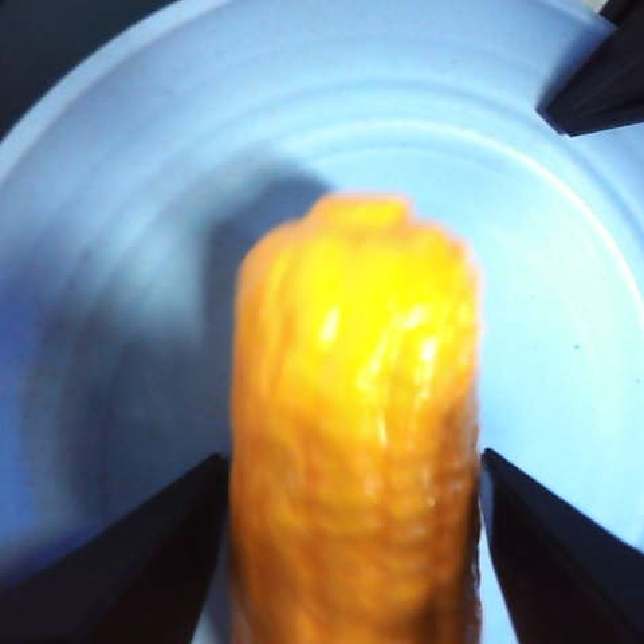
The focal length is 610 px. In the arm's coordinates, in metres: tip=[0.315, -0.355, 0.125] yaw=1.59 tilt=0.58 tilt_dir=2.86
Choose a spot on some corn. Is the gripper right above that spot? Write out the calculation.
Corn: at (352, 444)
Going straight down, the gripper lands at: (359, 469)
Error right in the picture ≈ -0.005 m
Error up in the picture ≈ 0.004 m
Picture right, in the arm's axes = (cos(yaw), sin(yaw)) = (cos(1.59), sin(1.59)) = (-0.019, 1.000)
Picture up, in the arm's axes = (-sin(yaw), cos(yaw)) = (-1.000, -0.019)
Move = error right · picture right + error up · picture up = -0.005 · (-0.019, 1.000) + 0.004 · (-1.000, -0.019) = (-0.004, -0.005) m
New position = tip + move = (0.315, -0.355) + (-0.004, -0.005) = (0.311, -0.360) m
Length of the move = √((-0.004)² + (-0.005)²) = 0.006 m
Lined up (within 0.02 m)? 0.006 < 0.02, so yes
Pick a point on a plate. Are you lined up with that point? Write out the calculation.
Plate: at (613, 337)
Going straight down, the gripper lands at: (359, 469)
Error right in the picture ≈ 0.081 m
Error up in the picture ≈ 0.034 m
Picture right, in the arm's axes = (cos(yaw), sin(yaw)) = (cos(1.59), sin(1.59)) = (-0.019, 1.000)
Picture up, in the arm's axes = (-sin(yaw), cos(yaw)) = (-1.000, -0.019)
Move = error right · picture right + error up · picture up = 0.081 · (-0.019, 1.000) + 0.034 · (-1.000, -0.019) = (-0.036, 0.080) m
New position = tip + move = (0.315, -0.355) + (-0.036, 0.080) = (0.279, -0.275) m
Length of the move = √((-0.036)² + 0.080²) = 0.088 m
Lined up (within 0.02 m)? 0.088 ≥ 0.02, so no
